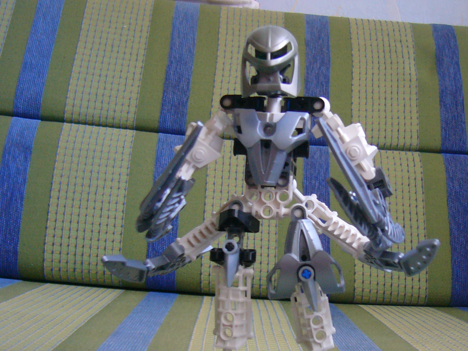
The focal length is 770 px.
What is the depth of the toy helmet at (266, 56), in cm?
39.3
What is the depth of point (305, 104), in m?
0.40
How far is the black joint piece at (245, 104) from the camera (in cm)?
39.9
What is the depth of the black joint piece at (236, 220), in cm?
39.3
